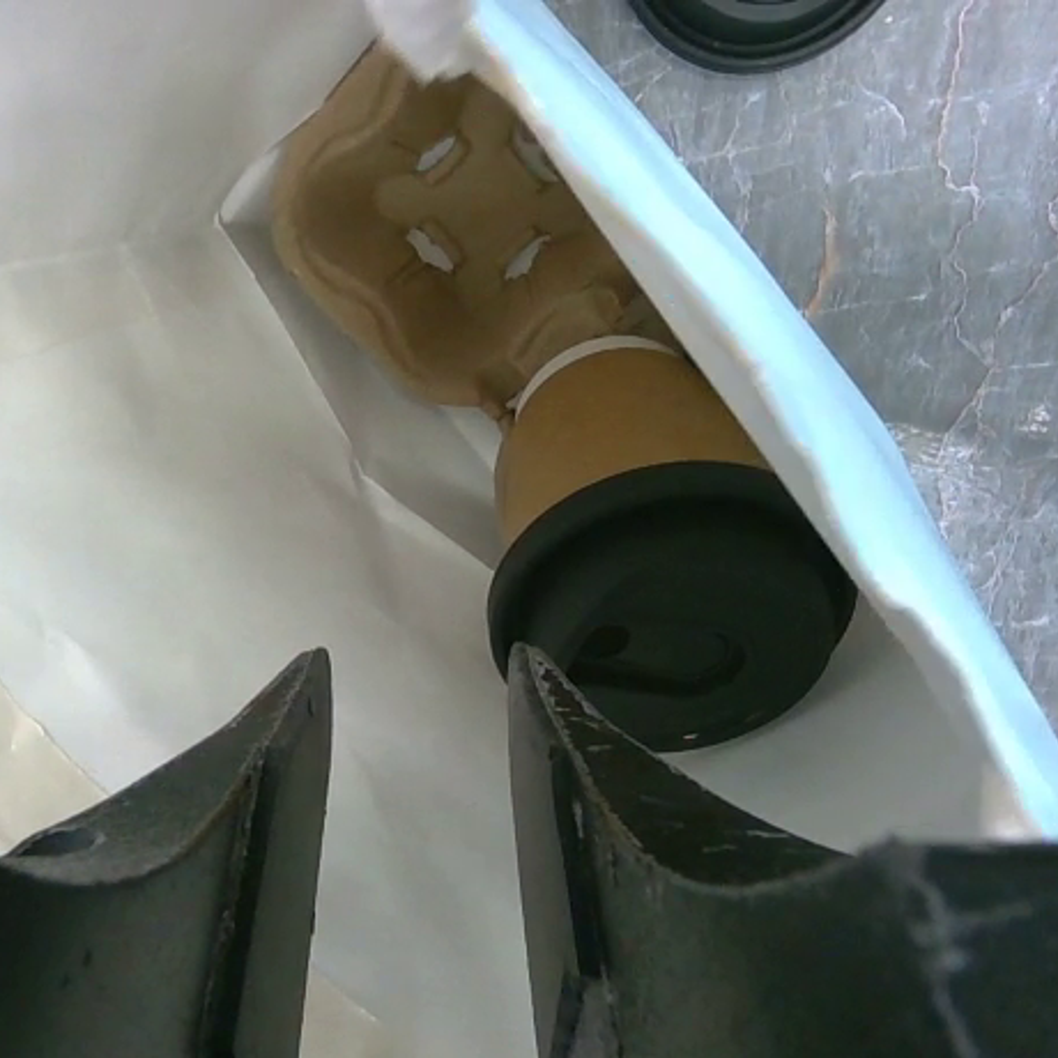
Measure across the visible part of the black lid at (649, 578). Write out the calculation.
Physical size ≈ 7.4 cm
Endpoints: (538, 518), (821, 671)
Apparent size = √((821 - 538)² + (671 - 518)²) = 322 px
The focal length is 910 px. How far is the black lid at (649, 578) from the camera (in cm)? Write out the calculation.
Distance = focal length × physical size / apparent size = 910 × 7.4 / 322 = 20.9 cm
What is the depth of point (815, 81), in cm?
27.5
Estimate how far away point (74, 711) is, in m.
0.18
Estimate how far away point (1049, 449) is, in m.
0.29
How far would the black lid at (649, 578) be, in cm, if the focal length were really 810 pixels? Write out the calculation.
Distance = focal length × physical size / apparent size = 810 × 7.4 / 322 = 18.6 cm
